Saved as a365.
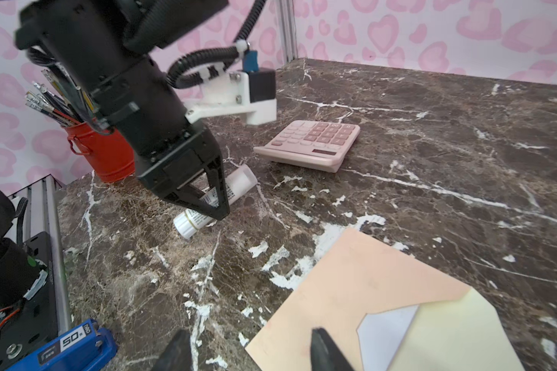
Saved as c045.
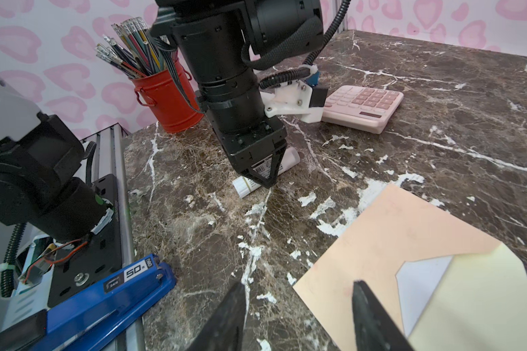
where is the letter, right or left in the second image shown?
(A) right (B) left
A
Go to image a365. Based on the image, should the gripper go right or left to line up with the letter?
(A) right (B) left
A
